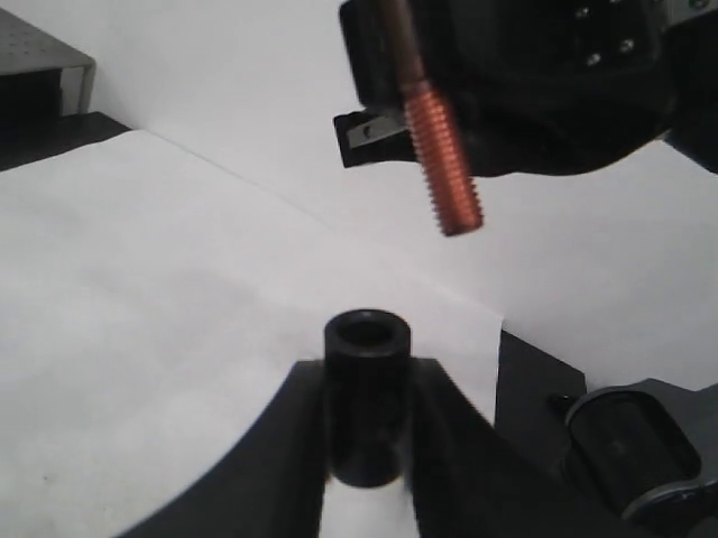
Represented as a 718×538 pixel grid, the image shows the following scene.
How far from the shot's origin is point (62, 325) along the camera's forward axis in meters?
0.47

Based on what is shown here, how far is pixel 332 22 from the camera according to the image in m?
0.61

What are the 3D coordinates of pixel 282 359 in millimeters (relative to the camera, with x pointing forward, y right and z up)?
(533, -75, -110)

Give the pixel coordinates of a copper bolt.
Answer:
(433, 146)

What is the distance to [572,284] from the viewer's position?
679mm

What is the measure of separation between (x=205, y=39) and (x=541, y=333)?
56.0 centimetres

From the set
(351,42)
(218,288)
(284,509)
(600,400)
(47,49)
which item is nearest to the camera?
(284,509)

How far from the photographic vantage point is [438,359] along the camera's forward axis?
625 mm

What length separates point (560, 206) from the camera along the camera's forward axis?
2.099 feet

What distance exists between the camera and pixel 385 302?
0.68 m

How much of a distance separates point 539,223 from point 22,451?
546mm

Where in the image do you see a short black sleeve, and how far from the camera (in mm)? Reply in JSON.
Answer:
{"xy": [368, 395], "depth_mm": 102}

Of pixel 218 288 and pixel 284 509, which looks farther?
pixel 218 288

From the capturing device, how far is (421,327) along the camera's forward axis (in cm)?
66.2

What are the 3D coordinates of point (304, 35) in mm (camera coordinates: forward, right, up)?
(632, -63, 239)

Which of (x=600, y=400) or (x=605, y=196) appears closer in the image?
(x=600, y=400)

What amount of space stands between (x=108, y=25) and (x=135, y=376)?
488 millimetres

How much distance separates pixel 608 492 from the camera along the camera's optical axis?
1.281 ft

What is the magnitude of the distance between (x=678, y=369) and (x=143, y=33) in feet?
2.57
